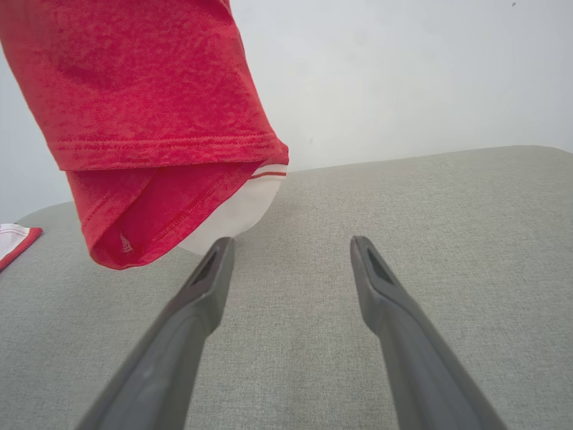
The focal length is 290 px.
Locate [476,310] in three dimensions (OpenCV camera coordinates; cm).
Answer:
(15.1, 7.6, 22.5)

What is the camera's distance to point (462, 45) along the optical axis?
0.496 m

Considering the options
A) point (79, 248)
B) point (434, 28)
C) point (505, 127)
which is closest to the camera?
point (79, 248)

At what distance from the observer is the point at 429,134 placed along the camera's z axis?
58.9cm

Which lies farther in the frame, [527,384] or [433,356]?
[527,384]

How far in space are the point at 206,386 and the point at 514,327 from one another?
0.238m

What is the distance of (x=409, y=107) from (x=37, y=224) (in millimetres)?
719

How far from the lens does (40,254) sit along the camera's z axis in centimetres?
41.5

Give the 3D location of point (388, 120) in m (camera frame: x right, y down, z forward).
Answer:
(0.208, -0.192, 0.586)

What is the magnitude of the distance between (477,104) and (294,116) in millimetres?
361

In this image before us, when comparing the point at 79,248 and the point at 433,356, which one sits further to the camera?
the point at 79,248

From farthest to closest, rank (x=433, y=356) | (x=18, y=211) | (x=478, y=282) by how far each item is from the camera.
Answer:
(x=18, y=211)
(x=478, y=282)
(x=433, y=356)

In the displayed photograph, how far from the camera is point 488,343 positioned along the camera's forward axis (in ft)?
0.674

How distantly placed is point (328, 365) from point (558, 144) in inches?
27.00

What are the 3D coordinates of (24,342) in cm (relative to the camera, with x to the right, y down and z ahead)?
(-25.9, 12.6, 29.0)

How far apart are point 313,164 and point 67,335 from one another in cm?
51.5

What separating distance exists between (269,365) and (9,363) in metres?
0.256

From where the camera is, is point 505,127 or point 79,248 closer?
point 79,248

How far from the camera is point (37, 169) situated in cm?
76.6

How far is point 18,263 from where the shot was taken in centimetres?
40.9

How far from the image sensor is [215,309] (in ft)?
0.276

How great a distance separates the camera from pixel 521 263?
0.818 feet

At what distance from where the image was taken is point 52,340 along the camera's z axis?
0.284 meters
